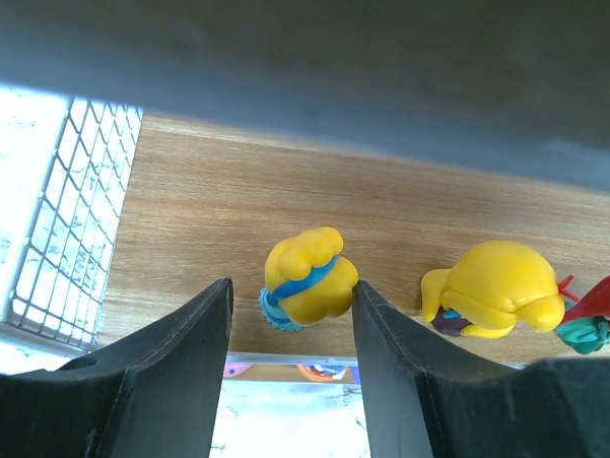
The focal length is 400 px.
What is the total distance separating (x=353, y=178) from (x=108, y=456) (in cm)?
15.9

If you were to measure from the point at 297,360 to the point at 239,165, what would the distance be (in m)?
0.092

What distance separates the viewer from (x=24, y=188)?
0.405 metres

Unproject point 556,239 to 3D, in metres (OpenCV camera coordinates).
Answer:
(0.134, 0.005, 0.209)

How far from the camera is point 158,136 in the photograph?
0.603 feet

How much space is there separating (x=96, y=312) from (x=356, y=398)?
317 mm

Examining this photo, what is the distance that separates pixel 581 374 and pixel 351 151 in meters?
0.177

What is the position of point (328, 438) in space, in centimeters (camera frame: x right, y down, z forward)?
(2.3, 20.4, 38.2)

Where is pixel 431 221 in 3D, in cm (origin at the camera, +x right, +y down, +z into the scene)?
(6.3, -0.3, 19.7)

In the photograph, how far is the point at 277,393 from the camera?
38.7 centimetres

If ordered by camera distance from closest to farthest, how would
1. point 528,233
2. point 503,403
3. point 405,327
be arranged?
1. point 503,403
2. point 405,327
3. point 528,233

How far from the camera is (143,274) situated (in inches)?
6.31

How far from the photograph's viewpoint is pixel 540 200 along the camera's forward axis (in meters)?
0.217

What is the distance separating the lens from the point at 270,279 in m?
0.127

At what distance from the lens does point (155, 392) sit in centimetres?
7.3

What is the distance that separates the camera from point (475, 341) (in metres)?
0.179

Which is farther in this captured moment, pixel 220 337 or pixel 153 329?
pixel 220 337

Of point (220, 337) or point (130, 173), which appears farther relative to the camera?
point (130, 173)

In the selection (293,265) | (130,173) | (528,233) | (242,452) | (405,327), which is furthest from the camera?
(242,452)

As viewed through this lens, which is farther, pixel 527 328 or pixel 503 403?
pixel 527 328

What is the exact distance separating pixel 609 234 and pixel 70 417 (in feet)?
0.861

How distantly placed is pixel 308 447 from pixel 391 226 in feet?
0.927

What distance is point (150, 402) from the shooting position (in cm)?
7.0
